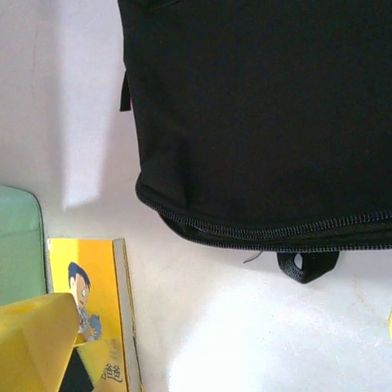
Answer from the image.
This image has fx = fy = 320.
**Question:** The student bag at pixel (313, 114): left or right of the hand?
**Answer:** right

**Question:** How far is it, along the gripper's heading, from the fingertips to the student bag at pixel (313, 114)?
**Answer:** roughly 12.0 cm

